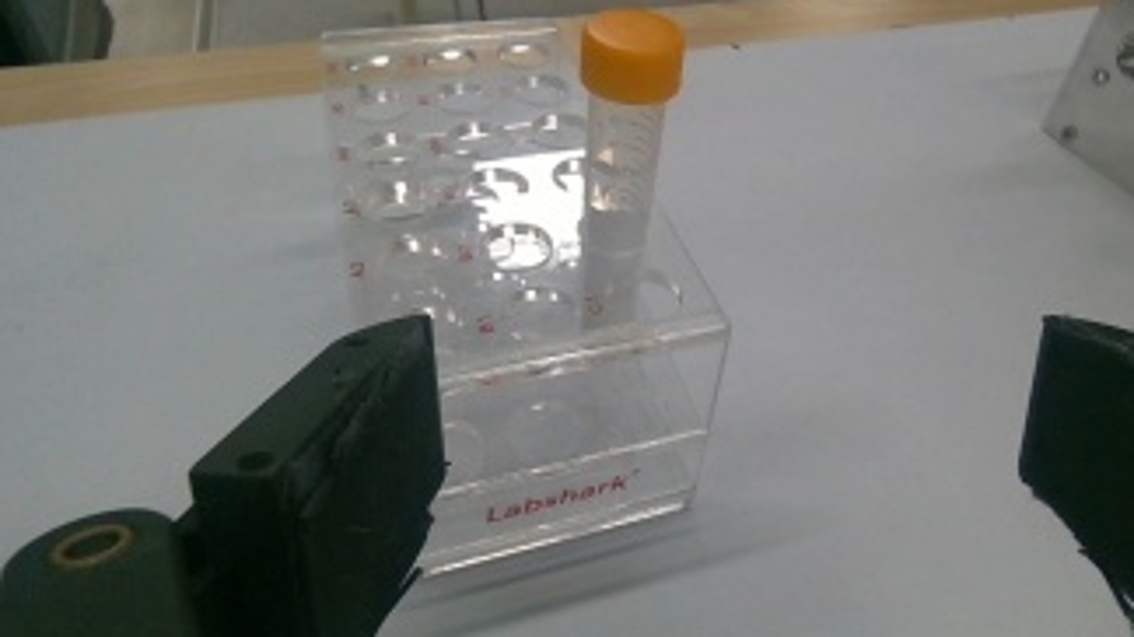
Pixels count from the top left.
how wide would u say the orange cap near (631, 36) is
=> 1.9 centimetres.
